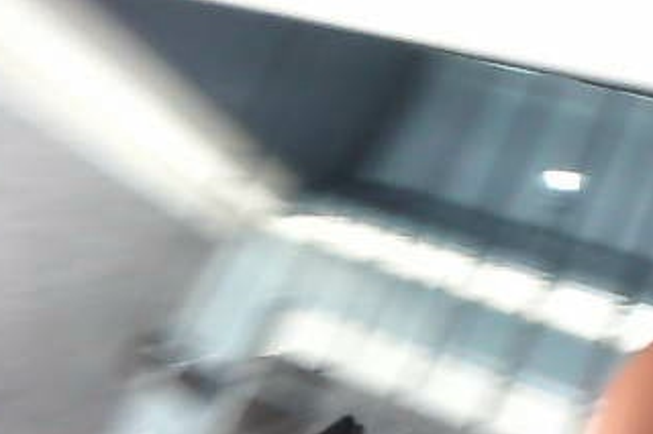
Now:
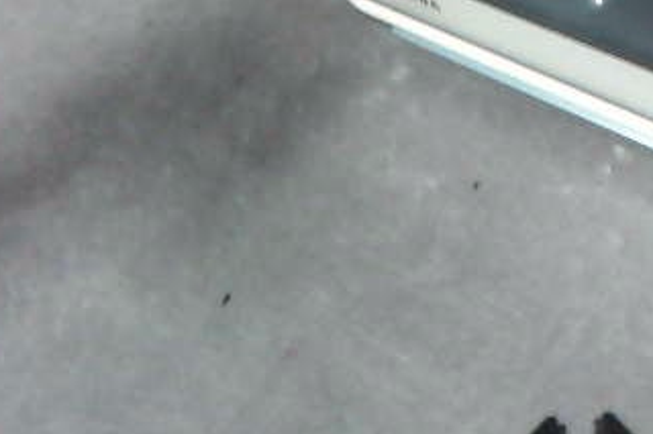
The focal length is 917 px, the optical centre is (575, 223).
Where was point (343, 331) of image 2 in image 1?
out of view
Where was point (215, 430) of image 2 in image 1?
out of view
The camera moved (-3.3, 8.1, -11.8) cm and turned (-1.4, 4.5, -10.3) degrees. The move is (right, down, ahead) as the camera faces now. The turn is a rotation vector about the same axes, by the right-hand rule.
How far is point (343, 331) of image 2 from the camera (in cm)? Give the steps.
Match in image 1: out of view, so can't triangulate
Depth ≈ 39.3 cm
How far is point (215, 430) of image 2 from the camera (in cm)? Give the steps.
Match in image 1: out of view, so can't triangulate
Depth ≈ 37.9 cm
